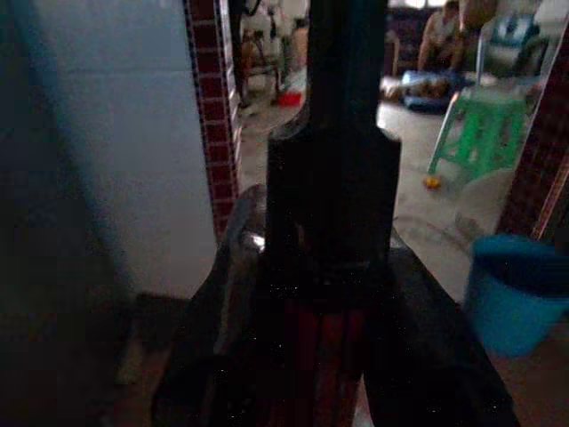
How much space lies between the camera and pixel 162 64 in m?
0.737

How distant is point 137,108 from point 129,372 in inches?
25.30

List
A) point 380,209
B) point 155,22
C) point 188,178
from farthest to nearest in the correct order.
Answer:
point 188,178 > point 155,22 > point 380,209

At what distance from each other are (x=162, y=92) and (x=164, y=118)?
0.057m

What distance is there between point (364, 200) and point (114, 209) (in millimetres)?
956

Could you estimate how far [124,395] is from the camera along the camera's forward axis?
88.8cm

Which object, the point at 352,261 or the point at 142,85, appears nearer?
the point at 352,261

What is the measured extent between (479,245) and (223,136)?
0.771m

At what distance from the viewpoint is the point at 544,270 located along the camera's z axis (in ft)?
3.254

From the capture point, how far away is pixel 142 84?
2.482 feet

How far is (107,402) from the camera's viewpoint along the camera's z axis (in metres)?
0.848

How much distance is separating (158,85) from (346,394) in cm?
79.8

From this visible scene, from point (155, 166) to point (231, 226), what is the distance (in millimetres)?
832

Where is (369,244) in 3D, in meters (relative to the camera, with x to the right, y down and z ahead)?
(0.014, 0.005, 0.063)

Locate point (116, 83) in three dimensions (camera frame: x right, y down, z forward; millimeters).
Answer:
(-356, -272, 756)

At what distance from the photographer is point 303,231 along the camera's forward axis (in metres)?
0.063

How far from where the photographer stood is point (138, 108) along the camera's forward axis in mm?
783

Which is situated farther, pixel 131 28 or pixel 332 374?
pixel 131 28

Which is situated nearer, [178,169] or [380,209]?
[380,209]

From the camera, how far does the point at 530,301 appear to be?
838 millimetres

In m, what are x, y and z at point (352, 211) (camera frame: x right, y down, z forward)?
(0.011, 0.000, 0.060)

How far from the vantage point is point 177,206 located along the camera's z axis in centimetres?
90.8

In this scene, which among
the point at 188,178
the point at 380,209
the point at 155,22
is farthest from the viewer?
the point at 188,178
